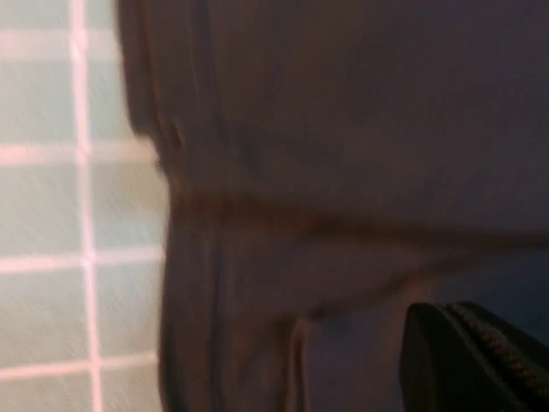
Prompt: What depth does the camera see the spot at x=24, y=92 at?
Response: 0.178m

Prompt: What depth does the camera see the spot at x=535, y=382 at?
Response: 0.088m

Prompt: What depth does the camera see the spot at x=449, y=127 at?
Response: 0.216m

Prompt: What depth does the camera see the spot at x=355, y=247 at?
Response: 0.210m

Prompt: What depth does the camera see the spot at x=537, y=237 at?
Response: 0.227m

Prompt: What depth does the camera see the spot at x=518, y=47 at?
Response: 0.222m

